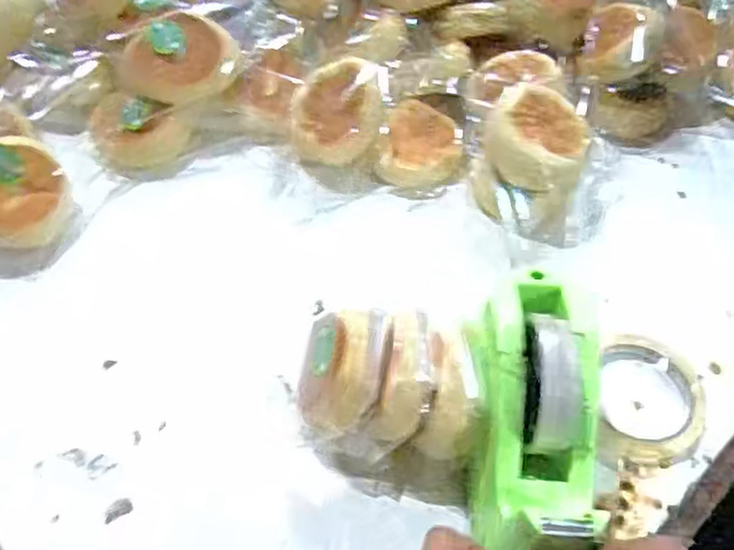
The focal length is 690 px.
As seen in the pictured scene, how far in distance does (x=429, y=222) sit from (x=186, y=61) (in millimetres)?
261

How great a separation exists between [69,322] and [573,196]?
0.42 metres

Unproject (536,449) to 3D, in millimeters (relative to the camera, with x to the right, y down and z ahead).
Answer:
(102, 105, 418)

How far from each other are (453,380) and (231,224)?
0.25m

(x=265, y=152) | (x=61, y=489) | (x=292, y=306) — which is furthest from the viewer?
(x=265, y=152)

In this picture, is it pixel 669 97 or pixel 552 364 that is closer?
pixel 552 364

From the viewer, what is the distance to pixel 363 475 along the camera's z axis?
0.49m

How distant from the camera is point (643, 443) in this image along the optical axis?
0.51 m

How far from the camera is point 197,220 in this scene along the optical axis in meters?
0.59

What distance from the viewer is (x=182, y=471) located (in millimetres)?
483

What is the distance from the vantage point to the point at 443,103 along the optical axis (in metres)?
0.64

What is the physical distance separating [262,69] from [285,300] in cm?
23.6

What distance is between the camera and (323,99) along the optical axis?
2.002 feet

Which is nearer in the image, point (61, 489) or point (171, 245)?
point (61, 489)

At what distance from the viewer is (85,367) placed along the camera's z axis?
1.699 ft

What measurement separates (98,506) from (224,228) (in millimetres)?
239

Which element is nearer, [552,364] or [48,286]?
[552,364]

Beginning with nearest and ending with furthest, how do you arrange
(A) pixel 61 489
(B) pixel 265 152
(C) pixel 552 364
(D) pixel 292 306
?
1. (C) pixel 552 364
2. (A) pixel 61 489
3. (D) pixel 292 306
4. (B) pixel 265 152

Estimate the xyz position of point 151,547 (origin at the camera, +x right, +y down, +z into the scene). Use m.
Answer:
(-0.142, 0.180, 0.456)

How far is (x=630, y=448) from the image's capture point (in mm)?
510

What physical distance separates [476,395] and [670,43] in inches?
17.02

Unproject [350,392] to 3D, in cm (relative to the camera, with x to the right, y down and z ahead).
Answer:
(-1.1, 7.7, 45.4)

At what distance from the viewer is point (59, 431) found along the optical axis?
1.613 feet
